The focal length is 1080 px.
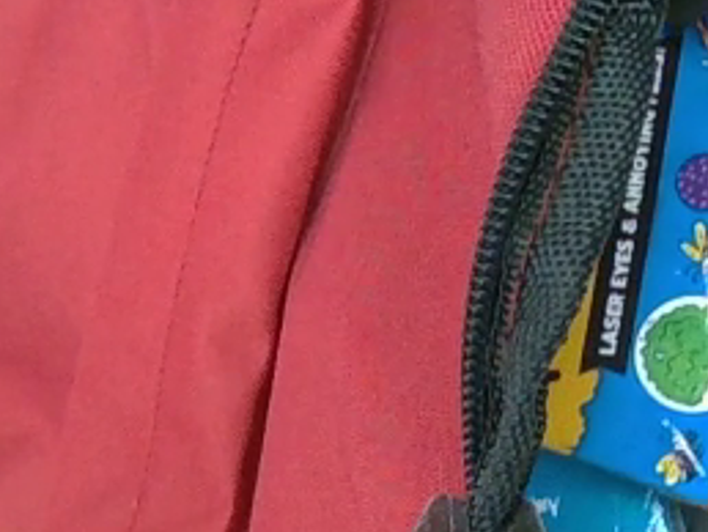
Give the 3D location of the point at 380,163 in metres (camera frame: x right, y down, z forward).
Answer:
(0.007, -0.026, 0.280)

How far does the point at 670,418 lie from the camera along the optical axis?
0.254 metres

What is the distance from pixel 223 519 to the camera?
0.289 m

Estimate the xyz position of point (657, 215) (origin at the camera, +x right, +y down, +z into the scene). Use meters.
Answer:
(0.075, -0.013, 0.262)

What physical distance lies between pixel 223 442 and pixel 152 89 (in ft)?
0.354

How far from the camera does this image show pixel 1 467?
1.249ft

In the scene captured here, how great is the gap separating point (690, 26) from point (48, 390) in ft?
0.774

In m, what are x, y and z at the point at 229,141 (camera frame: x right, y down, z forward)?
(-0.032, -0.033, 0.305)

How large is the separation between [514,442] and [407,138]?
14.8 cm

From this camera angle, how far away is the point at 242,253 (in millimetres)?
296

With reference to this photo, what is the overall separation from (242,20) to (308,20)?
23 millimetres

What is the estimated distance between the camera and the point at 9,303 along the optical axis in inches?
15.05

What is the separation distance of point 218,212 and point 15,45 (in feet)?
0.410

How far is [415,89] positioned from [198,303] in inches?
3.29

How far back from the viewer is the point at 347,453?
260 mm

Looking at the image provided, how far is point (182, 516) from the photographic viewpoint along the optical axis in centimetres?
30.0

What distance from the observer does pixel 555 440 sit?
0.266 meters

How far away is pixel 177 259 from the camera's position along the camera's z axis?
0.317 m
